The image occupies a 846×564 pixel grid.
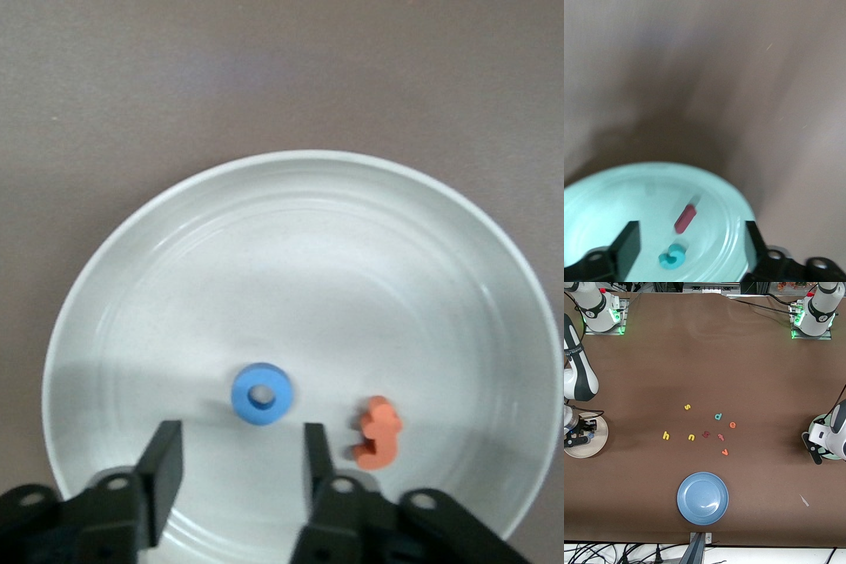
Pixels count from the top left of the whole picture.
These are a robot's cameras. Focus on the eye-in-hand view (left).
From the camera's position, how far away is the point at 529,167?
0.185 metres

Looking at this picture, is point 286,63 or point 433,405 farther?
point 433,405

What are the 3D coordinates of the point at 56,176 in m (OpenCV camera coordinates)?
(-0.089, -0.041, 0.176)

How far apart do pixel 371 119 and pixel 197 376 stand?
0.125 metres

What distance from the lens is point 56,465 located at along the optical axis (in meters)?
0.169

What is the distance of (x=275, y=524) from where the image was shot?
20.3 cm

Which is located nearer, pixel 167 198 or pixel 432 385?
pixel 167 198

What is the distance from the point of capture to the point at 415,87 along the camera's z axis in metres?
0.177

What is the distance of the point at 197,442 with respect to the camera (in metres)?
0.193

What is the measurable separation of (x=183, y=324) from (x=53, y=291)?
0.182 feet

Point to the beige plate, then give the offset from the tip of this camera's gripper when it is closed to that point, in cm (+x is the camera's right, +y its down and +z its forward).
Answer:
(460,272), offset (8.4, -6.4, 1.7)

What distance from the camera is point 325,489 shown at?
0.375 feet

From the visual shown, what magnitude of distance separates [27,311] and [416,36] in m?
0.189

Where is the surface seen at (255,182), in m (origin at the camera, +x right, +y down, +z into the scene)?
(-0.010, -0.036, 0.164)

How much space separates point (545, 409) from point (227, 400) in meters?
0.127

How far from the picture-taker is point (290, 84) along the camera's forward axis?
175 mm

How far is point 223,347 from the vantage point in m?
0.187
